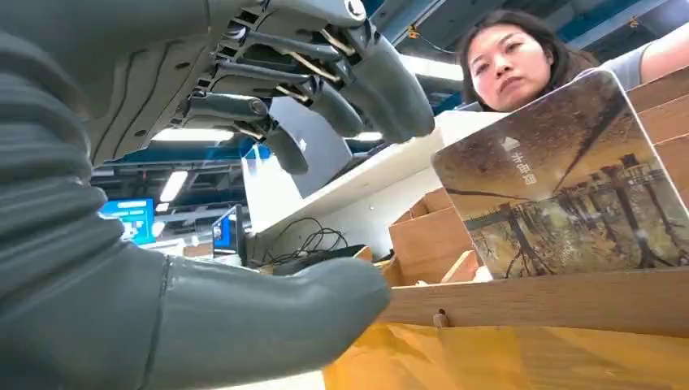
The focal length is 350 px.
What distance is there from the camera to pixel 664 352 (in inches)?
3.14

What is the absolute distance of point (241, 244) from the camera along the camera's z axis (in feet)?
3.780

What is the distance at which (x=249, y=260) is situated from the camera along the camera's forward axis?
3.826ft

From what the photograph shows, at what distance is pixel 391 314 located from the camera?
0.155m

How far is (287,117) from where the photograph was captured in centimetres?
79.7

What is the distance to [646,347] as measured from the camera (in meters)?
0.082

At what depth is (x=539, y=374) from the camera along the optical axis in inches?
3.95

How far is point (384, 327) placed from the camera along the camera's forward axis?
0.159 m

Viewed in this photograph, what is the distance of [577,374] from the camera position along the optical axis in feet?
0.304

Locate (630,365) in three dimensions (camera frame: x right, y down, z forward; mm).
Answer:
(67, 40, 84)
